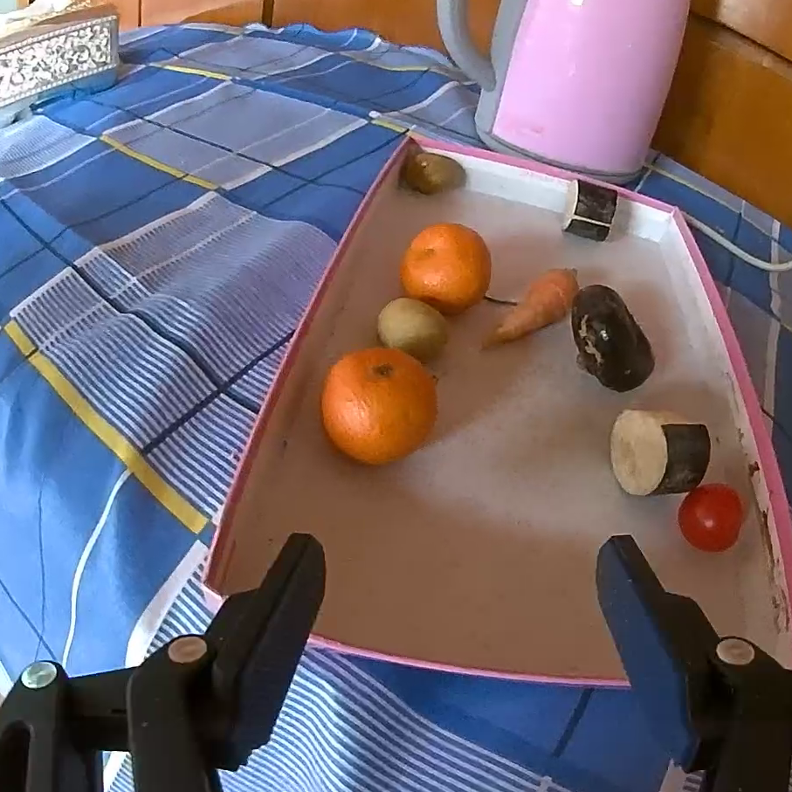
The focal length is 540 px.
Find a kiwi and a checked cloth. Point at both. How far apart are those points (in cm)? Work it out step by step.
Kiwi: pixel (411, 327), depth ≈ 20.8 cm
Checked cloth: pixel (114, 282), depth ≈ 22.2 cm
Difference across the image ≈ 15.5 cm
Depth difference = 22.2 − 20.8 = 1.4 cm
Distance = √(difference across the image² + depth difference²) = √(15.5² + 1.4²) = 15.6 cm
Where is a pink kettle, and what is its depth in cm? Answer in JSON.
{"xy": [581, 29], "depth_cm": 29.4}
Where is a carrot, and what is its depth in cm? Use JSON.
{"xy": [533, 306], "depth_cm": 24.5}
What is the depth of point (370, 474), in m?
0.184
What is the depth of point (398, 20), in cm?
54.4
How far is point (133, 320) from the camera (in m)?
0.203
